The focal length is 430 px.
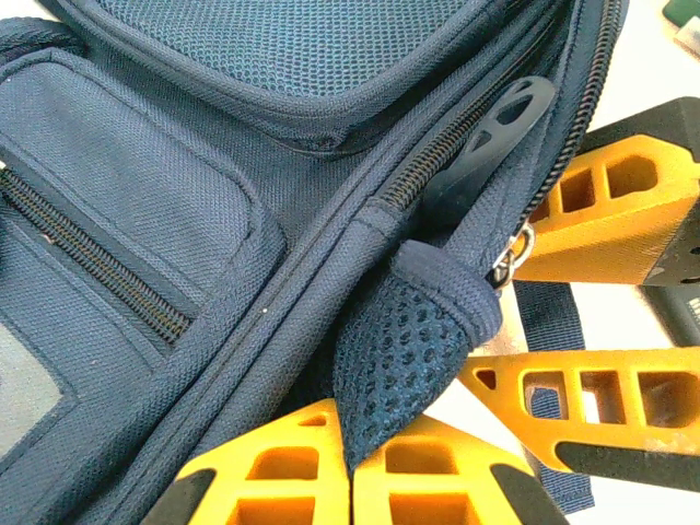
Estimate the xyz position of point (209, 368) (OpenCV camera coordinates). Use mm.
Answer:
(-30, 24, 95)

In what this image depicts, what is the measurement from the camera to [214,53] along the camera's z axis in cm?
11.7

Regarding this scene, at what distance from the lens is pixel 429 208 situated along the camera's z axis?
9.6cm

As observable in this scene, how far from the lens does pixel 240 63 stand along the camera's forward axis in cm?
11.4

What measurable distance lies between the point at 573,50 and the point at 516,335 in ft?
0.466

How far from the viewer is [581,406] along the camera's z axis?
0.092 meters

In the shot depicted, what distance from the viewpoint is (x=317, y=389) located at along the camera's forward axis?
95mm

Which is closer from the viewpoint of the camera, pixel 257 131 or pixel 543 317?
pixel 257 131

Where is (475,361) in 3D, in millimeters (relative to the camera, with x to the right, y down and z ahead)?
(34, 27, 113)

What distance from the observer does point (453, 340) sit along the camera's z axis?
0.071 metres

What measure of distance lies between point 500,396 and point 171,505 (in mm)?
78

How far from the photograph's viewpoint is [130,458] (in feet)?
0.321

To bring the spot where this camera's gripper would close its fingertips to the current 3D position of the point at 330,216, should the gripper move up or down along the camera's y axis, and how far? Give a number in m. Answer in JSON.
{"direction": "up", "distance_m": 0.044}

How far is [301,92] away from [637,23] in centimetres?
31.3

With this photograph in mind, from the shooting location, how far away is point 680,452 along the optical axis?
79mm

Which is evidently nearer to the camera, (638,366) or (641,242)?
(638,366)

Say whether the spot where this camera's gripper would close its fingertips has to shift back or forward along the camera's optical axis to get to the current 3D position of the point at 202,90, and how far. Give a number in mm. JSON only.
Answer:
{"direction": "forward", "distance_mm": 24}

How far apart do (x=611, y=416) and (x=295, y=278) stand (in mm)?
74

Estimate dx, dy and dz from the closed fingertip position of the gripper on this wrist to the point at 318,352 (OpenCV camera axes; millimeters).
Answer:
(-7, -13, 2)

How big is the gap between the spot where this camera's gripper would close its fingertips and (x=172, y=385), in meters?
0.040

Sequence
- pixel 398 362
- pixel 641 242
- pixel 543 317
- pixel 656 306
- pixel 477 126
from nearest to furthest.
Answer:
1. pixel 398 362
2. pixel 477 126
3. pixel 641 242
4. pixel 543 317
5. pixel 656 306

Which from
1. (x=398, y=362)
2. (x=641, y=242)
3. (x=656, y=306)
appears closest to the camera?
(x=398, y=362)

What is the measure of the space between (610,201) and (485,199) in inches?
1.65

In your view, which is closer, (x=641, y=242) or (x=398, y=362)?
(x=398, y=362)

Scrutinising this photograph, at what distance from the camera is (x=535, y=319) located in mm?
194

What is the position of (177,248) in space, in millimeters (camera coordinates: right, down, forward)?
(-42, -3, 107)

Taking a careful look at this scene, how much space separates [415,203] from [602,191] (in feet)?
0.162
